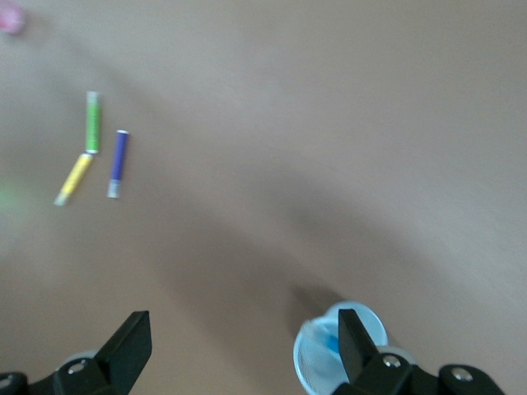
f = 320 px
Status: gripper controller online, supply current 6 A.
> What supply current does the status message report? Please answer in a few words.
6 A
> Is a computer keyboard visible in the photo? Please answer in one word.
No
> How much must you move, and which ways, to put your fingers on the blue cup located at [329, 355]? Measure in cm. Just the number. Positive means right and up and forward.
+9.3, -16.0, +21.2
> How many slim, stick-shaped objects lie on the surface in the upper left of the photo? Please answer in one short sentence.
There are three slim, stick-shaped objects.
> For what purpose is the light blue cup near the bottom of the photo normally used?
It is normally used for holding a drink.
